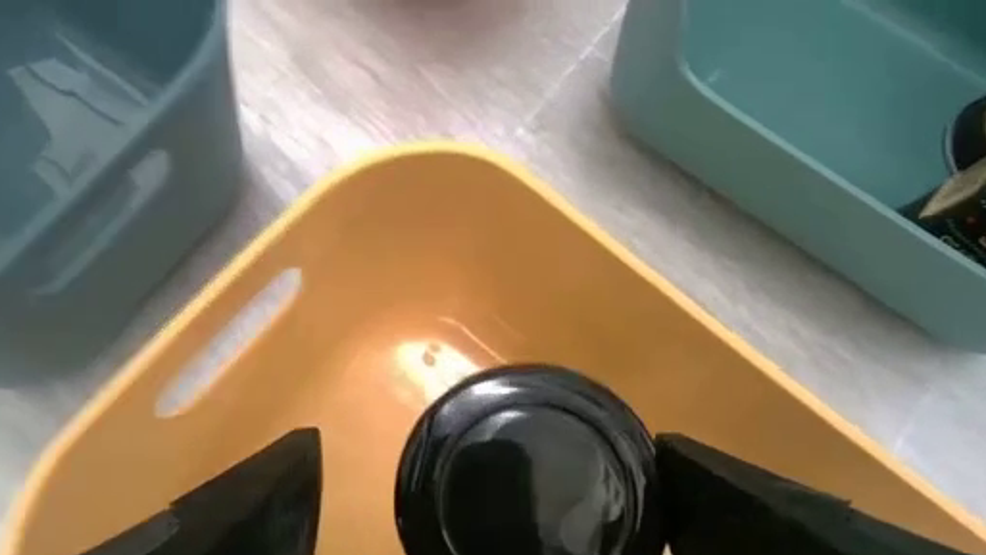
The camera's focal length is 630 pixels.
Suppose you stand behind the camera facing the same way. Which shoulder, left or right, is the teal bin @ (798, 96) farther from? left
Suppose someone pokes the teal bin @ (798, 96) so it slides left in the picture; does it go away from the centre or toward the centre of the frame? toward the centre
